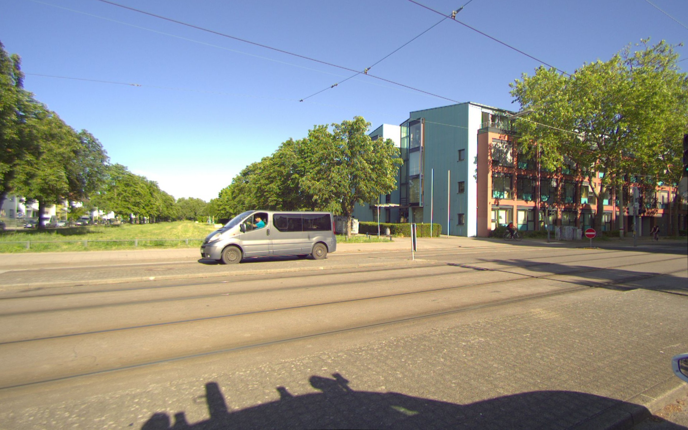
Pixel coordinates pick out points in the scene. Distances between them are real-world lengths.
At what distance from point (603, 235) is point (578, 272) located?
1234 inches

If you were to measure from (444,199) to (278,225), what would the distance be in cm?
2825

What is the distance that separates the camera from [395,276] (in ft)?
29.6

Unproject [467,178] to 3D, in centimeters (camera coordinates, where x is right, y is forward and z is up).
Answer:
(1224, 3589, 384)

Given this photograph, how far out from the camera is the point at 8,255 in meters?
13.3

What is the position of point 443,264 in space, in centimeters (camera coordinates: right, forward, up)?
(309, 1133, -145)

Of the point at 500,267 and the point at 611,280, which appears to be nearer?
the point at 611,280

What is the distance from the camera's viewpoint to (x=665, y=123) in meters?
30.9

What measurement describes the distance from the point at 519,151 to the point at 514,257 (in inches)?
1087

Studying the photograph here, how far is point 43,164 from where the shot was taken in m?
20.2

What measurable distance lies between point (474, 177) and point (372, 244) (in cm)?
1971

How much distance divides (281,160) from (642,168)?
43161 millimetres

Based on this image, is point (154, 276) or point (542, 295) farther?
point (154, 276)

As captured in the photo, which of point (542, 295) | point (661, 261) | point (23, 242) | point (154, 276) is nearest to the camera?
point (542, 295)

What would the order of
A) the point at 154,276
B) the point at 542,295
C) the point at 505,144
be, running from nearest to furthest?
the point at 542,295 → the point at 154,276 → the point at 505,144

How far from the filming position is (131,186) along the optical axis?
2786 inches

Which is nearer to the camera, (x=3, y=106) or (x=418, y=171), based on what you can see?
(x=3, y=106)

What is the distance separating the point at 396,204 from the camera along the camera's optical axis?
154 ft

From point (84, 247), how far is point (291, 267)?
1168cm

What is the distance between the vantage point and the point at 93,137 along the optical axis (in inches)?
1386

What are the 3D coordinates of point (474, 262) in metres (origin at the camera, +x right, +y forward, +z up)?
(4.39, 12.07, -1.49)

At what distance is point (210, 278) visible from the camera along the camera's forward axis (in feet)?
27.6

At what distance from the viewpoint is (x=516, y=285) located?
7.92 metres
